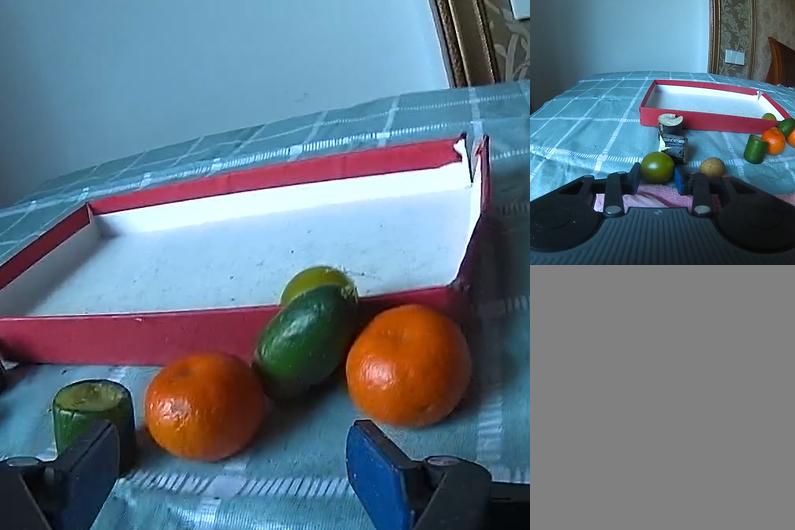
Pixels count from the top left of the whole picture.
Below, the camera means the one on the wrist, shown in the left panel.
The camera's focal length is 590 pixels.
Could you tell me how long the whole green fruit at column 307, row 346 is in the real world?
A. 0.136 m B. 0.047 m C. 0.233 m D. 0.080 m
B.
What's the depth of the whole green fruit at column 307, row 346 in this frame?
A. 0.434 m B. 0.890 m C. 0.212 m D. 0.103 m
C.
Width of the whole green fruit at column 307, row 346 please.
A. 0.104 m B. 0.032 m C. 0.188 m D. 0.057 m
B.
